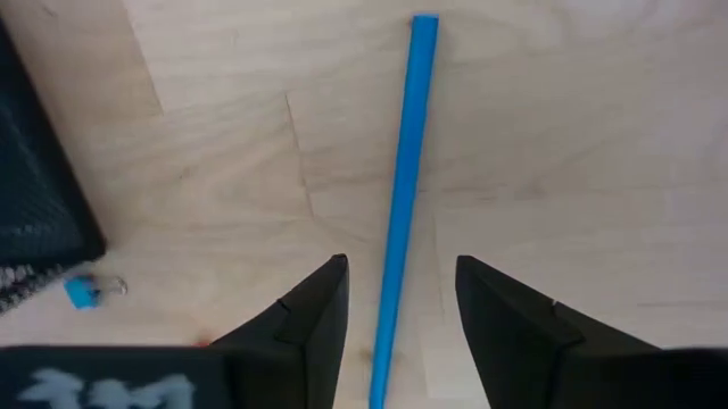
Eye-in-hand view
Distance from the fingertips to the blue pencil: 3 inches.
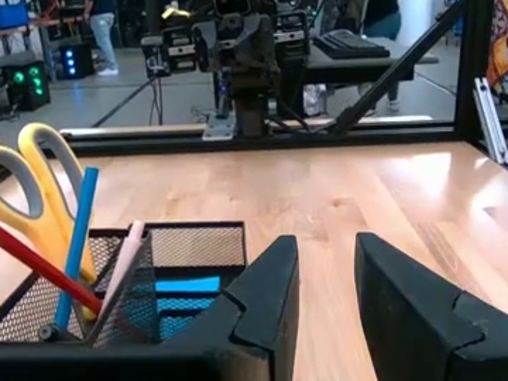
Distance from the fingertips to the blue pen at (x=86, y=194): 7 inches.
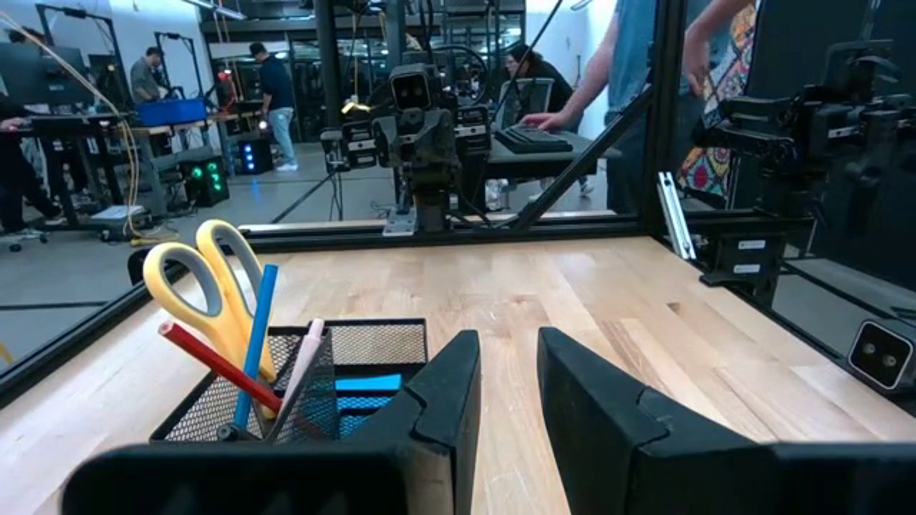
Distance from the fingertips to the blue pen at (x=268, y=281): 7 inches.
